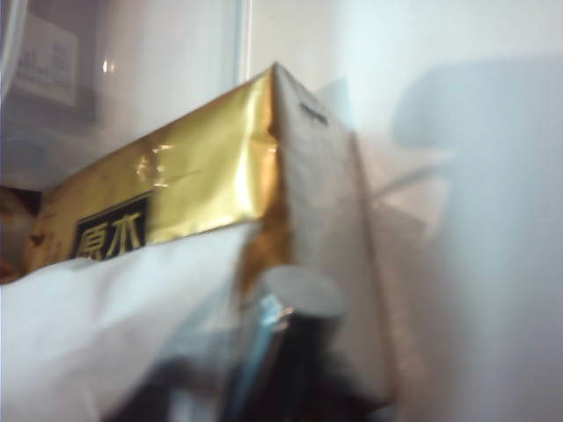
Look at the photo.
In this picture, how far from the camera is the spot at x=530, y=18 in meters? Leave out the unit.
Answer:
0.133
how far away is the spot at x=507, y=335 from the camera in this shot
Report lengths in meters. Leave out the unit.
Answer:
0.123
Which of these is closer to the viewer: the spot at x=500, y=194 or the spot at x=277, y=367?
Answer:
spot at x=277, y=367
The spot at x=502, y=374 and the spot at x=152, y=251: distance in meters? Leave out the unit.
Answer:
0.110
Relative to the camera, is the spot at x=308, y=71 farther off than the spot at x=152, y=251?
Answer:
yep
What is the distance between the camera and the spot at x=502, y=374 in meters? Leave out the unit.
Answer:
0.122
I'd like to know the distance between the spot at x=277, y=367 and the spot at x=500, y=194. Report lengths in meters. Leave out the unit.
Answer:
0.093
